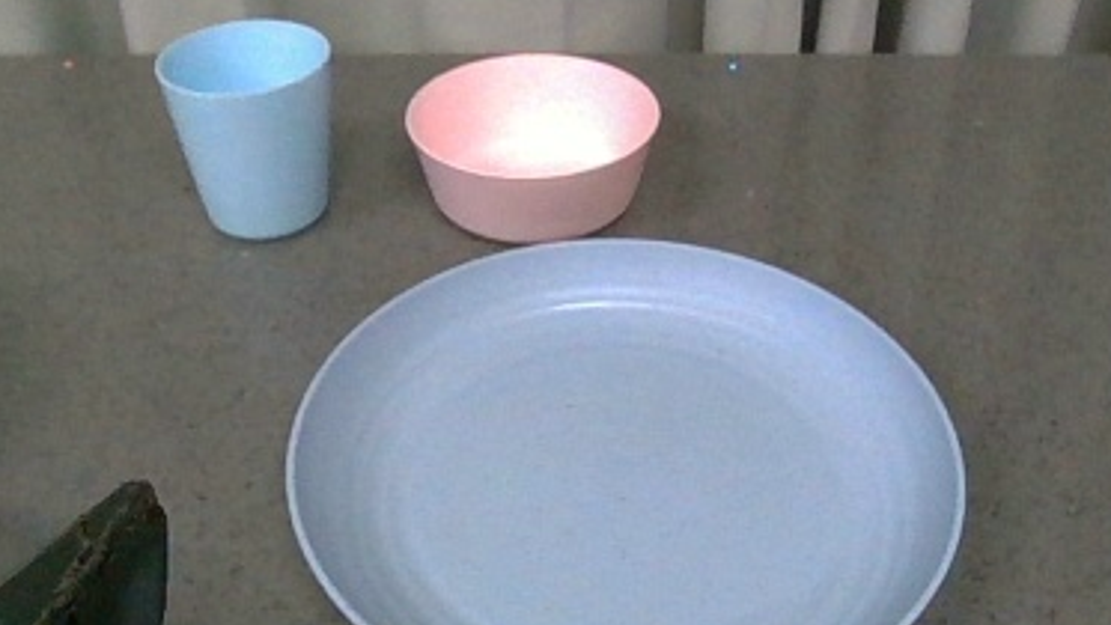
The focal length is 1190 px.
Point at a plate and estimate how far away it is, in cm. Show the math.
Pixel: (624, 483)
Opposite edges: (287, 488), (963, 488)
Span in the image = 963 - 287 = 676 px
Physical span ~ 22.0 cm
Depth = focal length * physical span / span in the image = 1190 * 22.0 / 676 = 38.7 cm
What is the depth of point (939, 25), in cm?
72.4
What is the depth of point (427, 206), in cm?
58.7
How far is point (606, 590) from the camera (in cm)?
37.6
